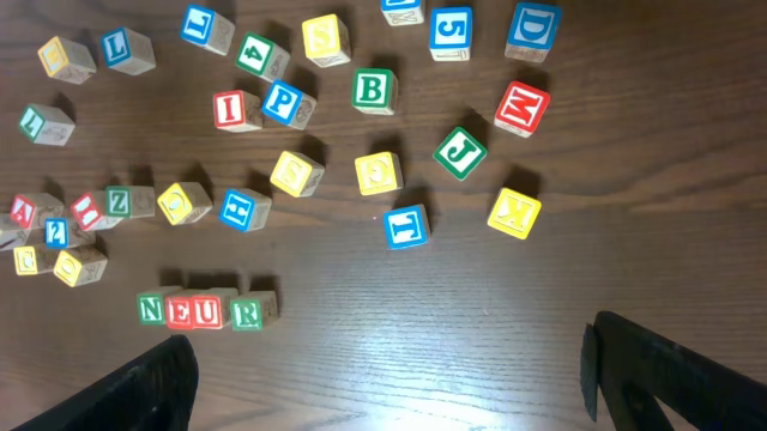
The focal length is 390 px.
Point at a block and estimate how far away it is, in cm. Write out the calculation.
Pixel: (525, 101)
Edges: (511, 131), (531, 88)
Size in the image = √((531 - 511)² + (131 - 88)²) = 47 px
True size ≈ 3.3 cm
Distance from the camera = focal length × true size / size in the image = 390 × 3.3 / 47 = 27.4 cm
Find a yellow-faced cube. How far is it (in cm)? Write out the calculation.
Pixel: (379, 172)
Edges: (357, 177), (401, 168)
Size in the image = √((401 - 357)² + (177 - 168)²) = 45 px
True size ≈ 3.5 cm
Distance from the camera = focal length × true size / size in the image = 390 × 3.5 / 45 = 30.3 cm
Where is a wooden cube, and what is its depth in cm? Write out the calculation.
Pixel: (65, 55)
Edges: (61, 79), (73, 41)
Size in the image = √((73 - 61)² + (79 - 41)²) = 40 px
True size ≈ 4.0 cm
Distance from the camera = focal length × true size / size in the image = 390 × 4.0 / 40 = 39.0 cm
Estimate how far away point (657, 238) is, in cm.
28.8
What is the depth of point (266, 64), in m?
0.325
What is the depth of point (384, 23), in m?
0.328
